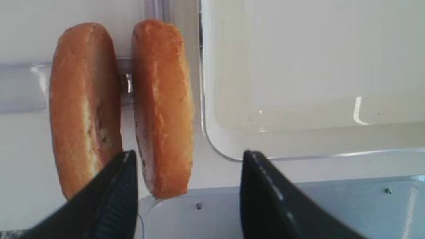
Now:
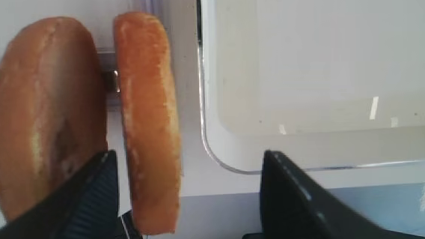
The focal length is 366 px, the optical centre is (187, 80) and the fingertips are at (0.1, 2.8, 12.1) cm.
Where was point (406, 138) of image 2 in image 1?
[372, 133]
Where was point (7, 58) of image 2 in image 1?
[61, 48]
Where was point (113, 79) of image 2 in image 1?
[126, 81]
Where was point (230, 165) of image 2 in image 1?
[226, 154]
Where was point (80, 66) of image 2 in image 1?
[107, 63]
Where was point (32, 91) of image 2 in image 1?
[82, 71]
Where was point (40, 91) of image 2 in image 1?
[87, 71]
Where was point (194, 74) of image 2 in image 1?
[195, 77]
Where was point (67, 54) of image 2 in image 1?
[101, 50]
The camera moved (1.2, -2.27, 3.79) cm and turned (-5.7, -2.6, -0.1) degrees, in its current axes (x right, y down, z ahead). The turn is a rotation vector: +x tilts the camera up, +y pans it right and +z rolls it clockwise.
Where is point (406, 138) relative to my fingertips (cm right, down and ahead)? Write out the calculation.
In image 1: (372, 133)
Lens distortion: small
Corrected for the turn = (372, 133) rotated by (5.7, 2.6, 0.1) degrees = (391, 97)
Parallax in y = 97 - 138 = -41 px
Pixels from centre = 97 - 80 = 17 px
Depth = (focal length * move down - pixels from centre * move ahead) / parallax = (366 * (-2.27) - 17 * 3.79) / (-41) = (-830.82 - 64.43) / (-41) = -895.25 / (-41) = 21.8 cm
Right of the camera: about 12.9 cm
Down from the camera: about 3.4 cm
Offset = (right, down, depth) - fingertips = (12.9, 3.4, 21.8) - (0.1, 2.8, 12.1) = (12.8, 0.6, 9.7) cm
Is that point where the fingertips would close? no
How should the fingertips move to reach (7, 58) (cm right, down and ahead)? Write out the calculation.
In image 1: (61, 48)
Lens distortion: small
Corrected for the turn = (61, 48) rotated by (5.7, 2.6, 0.1) degrees = (78, 11)
Parallax in x = 78 - 7 = 71 px
Pixels from centre = 78 - 187 = -109 px
Depth = (focal length * move right - pixels from centre * move ahead) / parallax = (366 * 1.2 - (-109) * 3.79) / 71 = (439.2 - (-413.11)) / 71 = 852.31 / 71 = 12.0 cm
Right of the camera = (x - centre x) * depth / focal length = (7 - 187) * 12.0 / 366 = -5.9 cm
Down from the camera = (y - centre y) * depth / focal length = (58 - 80) * 12.0 / 366 = -0.7 cm
Offset = (right, down, depth) - fingertips = (-5.9, -0.7, 12.0) - (0.1, 2.8, 12.1) = (-6.0, -3.5, -0.1) cm
Is that point where the fingertips would close? no
